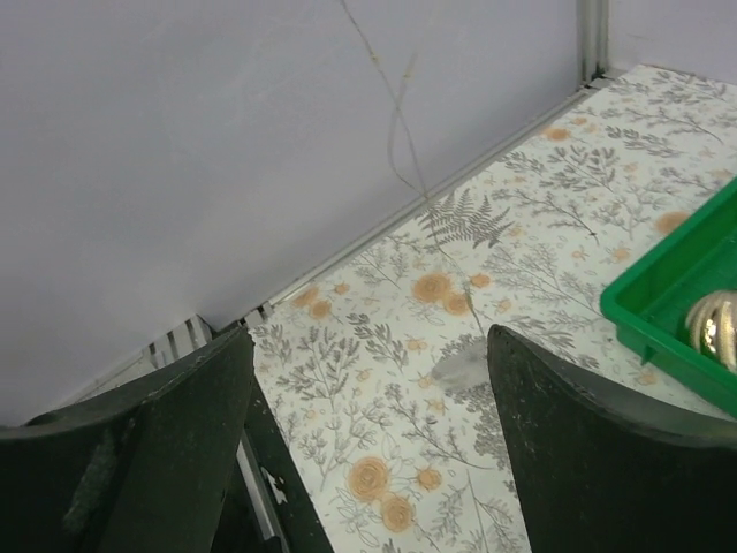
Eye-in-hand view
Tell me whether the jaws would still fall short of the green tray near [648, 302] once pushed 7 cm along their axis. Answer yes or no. Yes.
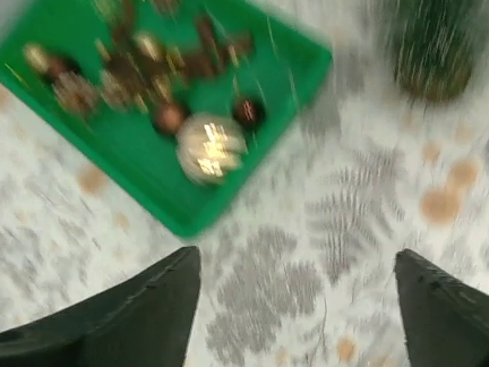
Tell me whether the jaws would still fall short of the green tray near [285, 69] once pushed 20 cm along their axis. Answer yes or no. Yes.
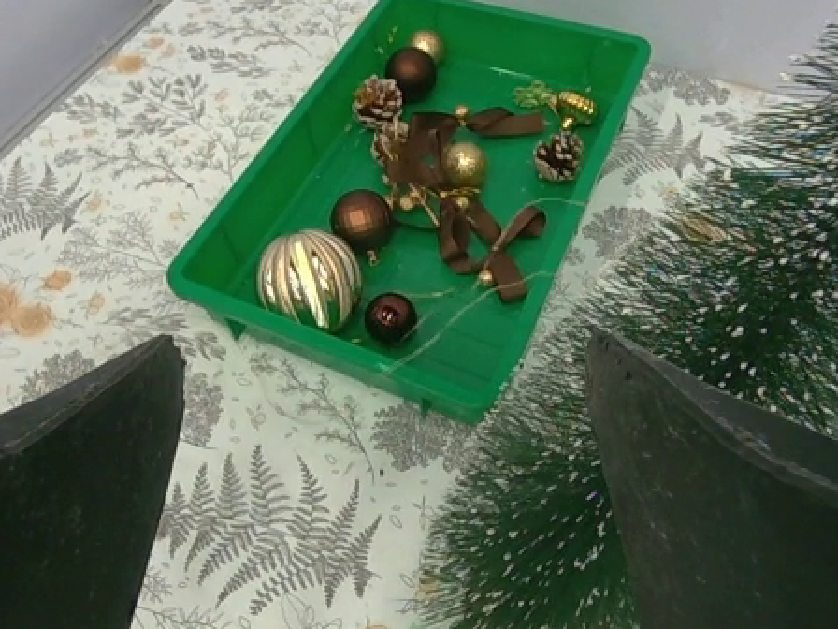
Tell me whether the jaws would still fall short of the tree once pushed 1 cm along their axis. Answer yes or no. Yes.
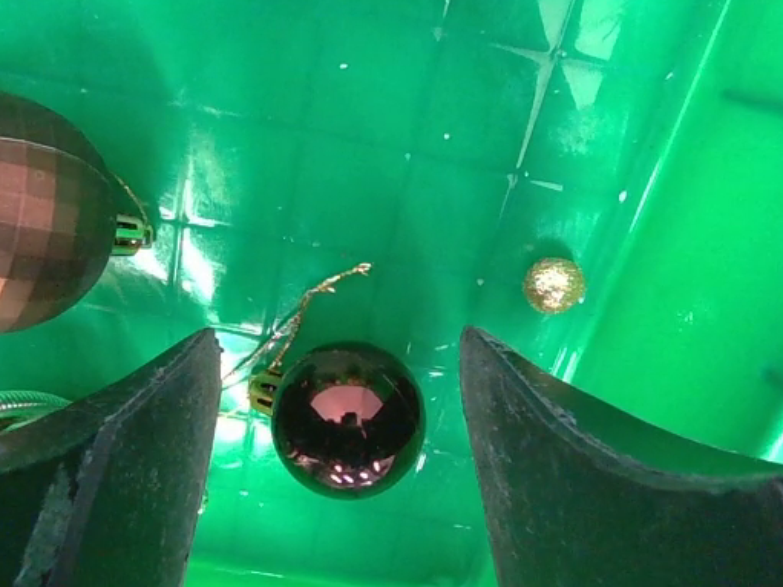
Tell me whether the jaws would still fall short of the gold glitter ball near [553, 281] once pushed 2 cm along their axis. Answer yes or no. No.
